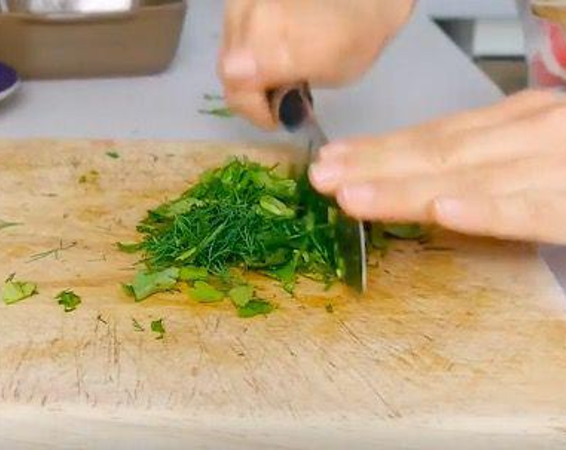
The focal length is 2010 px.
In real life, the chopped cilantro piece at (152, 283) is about 2.8 cm long.
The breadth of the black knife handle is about 2.4 cm.
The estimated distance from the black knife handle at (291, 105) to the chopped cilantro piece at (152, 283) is 14.0 cm.
